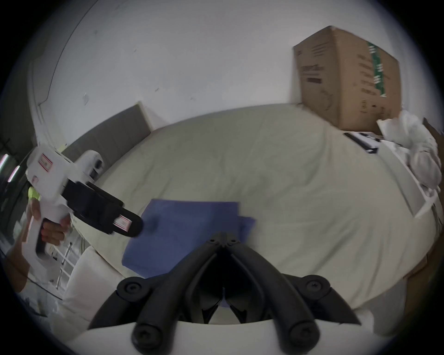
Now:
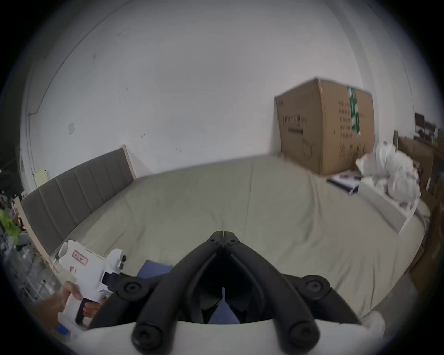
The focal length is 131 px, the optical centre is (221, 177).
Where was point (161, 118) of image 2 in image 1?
[173, 71]
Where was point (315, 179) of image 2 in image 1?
[332, 131]
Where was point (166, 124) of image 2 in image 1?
[179, 76]
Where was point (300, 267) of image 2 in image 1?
[295, 213]
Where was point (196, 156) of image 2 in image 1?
[211, 104]
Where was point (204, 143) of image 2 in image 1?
[219, 91]
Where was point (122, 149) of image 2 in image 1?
[137, 105]
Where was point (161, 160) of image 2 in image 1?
[176, 111]
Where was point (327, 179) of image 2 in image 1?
[345, 133]
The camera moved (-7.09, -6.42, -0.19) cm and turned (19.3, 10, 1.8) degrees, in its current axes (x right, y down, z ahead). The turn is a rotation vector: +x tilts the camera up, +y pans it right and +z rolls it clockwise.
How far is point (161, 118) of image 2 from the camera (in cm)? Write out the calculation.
Match in image 1: (173, 71)
Lens distortion: too large to triangulate
Estimated depth ≈ 103.2 cm
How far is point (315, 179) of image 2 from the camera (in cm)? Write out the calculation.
Match in image 1: (332, 131)
Lens distortion: too large to triangulate
Estimated depth ≈ 54.0 cm
